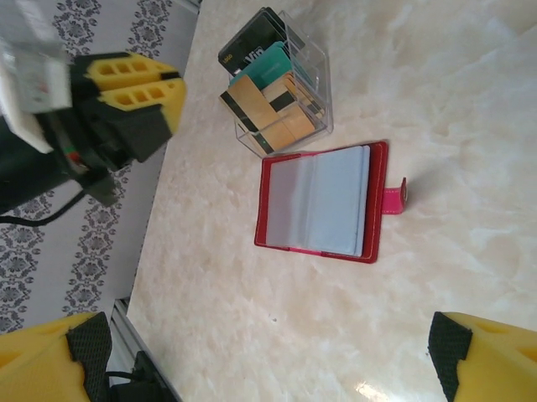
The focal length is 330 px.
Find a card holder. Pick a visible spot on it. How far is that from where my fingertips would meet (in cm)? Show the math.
Where the fingertips would meet: pixel (270, 329), depth ≈ 9.3 cm
Card holder: pixel (324, 201), depth ≈ 31.1 cm
Ahead = object depth − fingertip depth = 31.1 − 9.3 = 21.8 cm
Right of the fingertips ≈ 5.2 cm
Down from the fingertips ≈ -3.8 cm
Distance = √(ahead² + right² + down²) = √(21.8² + 5.2² + (-3.8)²) = 22.7 cm
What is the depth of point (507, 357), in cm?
6.5
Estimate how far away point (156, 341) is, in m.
0.553
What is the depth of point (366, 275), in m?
0.272
